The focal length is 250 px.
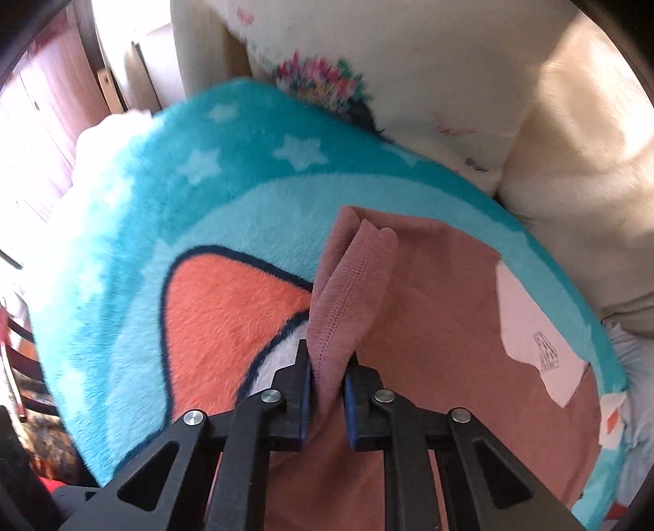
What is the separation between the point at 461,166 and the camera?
0.251m

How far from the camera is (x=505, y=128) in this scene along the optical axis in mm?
166

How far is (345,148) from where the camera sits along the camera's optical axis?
272 mm

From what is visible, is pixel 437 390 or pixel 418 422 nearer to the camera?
pixel 418 422

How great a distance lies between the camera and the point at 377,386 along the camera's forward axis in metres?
0.084

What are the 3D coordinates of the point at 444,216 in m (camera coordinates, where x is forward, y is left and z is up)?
(0.235, -0.123, 0.061)

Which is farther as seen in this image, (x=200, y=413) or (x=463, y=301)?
(x=463, y=301)

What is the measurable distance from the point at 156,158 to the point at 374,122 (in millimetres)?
272

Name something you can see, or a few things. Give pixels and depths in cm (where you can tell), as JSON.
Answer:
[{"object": "cream flowered pillow", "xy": [368, 61], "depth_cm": 18.5}, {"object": "beige cushion", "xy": [580, 163]}, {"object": "teal fleece blanket", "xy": [229, 172], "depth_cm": 23.0}, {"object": "wooden cabinet", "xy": [44, 102]}]

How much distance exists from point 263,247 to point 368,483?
0.586 feet

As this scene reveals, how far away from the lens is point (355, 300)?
11.7cm

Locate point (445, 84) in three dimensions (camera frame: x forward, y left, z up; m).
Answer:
(0.158, -0.109, 0.172)

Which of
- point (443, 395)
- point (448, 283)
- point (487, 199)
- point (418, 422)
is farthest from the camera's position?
point (487, 199)

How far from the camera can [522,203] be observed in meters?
0.247

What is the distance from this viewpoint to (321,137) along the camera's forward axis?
0.280 meters

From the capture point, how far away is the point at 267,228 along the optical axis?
19.9 centimetres

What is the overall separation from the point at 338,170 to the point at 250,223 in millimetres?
111

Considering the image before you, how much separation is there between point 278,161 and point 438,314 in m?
0.213
